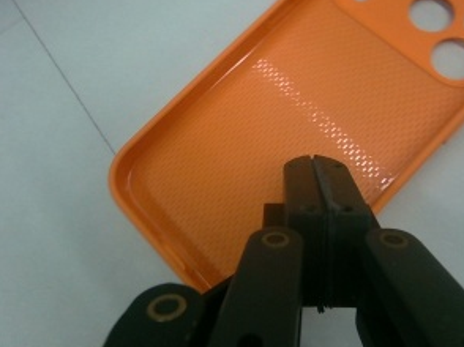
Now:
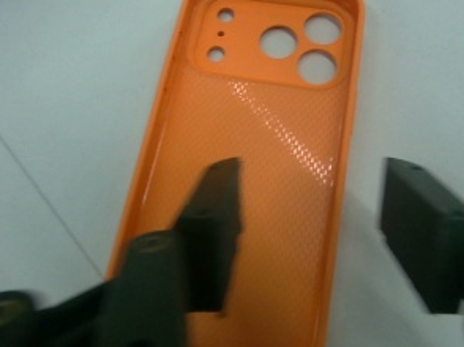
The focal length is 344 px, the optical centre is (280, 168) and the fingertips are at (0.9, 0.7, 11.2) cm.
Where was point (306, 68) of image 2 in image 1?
[442, 54]
